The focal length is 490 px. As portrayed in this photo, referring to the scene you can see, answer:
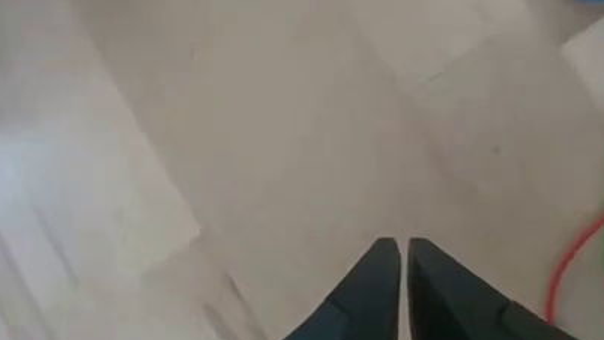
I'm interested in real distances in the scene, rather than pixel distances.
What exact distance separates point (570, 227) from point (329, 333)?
0.361 ft

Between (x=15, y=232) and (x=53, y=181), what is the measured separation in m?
0.033

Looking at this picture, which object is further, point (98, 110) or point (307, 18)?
point (98, 110)

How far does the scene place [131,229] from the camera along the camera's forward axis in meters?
0.206

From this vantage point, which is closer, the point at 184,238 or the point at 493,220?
the point at 493,220

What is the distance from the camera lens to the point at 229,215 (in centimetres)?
18.8

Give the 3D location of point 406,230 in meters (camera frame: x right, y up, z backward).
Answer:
(0.035, -0.020, -0.162)

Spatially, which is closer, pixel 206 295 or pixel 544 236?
pixel 544 236

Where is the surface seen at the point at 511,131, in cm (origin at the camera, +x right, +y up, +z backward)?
(6.5, 1.2, -14.7)

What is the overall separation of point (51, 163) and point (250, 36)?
10.7 cm

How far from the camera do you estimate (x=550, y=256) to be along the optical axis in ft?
0.471

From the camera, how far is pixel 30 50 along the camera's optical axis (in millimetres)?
222

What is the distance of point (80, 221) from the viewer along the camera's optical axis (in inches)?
8.53

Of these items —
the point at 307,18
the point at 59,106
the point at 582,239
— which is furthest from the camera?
the point at 59,106

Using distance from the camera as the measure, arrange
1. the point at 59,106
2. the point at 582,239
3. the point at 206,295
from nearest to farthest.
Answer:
1. the point at 582,239
2. the point at 206,295
3. the point at 59,106

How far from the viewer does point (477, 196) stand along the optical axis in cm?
15.2

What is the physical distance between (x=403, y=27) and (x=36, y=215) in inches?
6.94

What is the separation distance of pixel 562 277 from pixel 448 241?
0.120 feet

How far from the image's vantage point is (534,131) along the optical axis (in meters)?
0.144

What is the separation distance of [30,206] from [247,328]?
0.114 metres

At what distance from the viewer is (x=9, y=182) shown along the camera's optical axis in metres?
0.231

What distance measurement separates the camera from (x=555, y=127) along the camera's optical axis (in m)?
0.142

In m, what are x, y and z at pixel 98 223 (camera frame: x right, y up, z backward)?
(-0.084, -0.022, -0.213)
